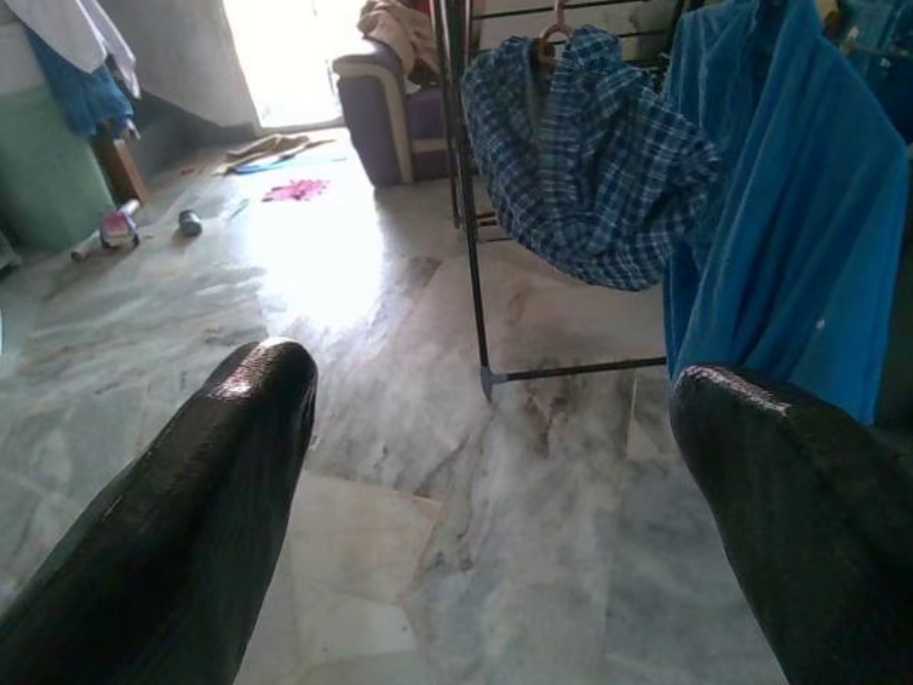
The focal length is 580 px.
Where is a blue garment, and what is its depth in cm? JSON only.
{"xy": [597, 174], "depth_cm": 57.9}
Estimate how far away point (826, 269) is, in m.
0.629
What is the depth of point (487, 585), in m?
0.903
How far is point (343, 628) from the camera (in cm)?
86.9
